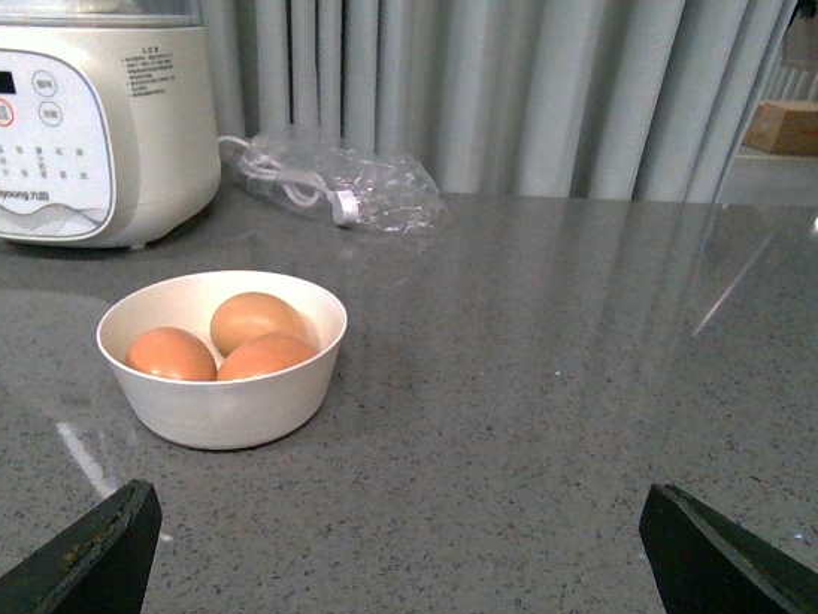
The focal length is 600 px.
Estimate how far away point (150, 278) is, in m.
0.447
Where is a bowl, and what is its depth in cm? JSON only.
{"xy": [248, 411], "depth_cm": 25.4}
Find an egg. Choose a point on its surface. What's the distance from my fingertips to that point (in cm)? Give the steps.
Where the fingertips would meet: pixel (388, 499), depth ~ 10.0 cm
Egg: pixel (166, 351), depth ~ 26.7 cm
Ahead = object depth - fingertip depth = 26.7 - 10.0 = 16.7 cm
Right of the fingertips ~ -8.7 cm
Down from the fingertips ~ -2.9 cm
Distance = sqrt(ahead**2 + right**2 + down**2) = sqrt(16.7**2 + (-8.7)**2 + (-2.9)**2) = 19.1 cm
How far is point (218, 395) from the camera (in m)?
0.244
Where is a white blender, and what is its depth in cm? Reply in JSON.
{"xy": [63, 112], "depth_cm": 40.6}
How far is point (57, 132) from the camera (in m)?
0.413
